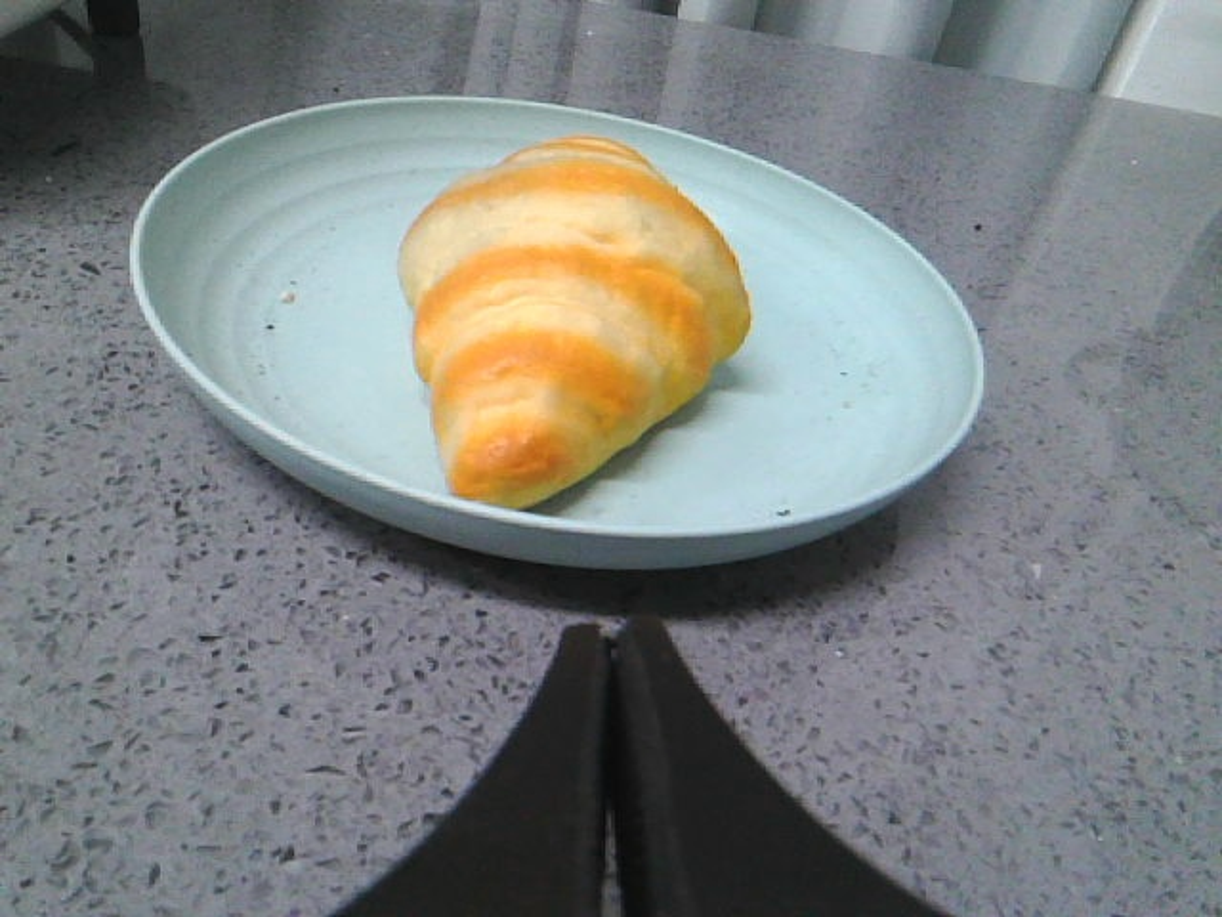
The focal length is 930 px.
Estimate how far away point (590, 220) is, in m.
0.20
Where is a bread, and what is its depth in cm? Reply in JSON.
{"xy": [575, 291], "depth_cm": 19.6}
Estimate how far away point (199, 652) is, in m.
0.16
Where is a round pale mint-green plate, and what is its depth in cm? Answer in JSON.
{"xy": [264, 243], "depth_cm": 25.1}
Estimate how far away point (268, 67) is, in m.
0.37
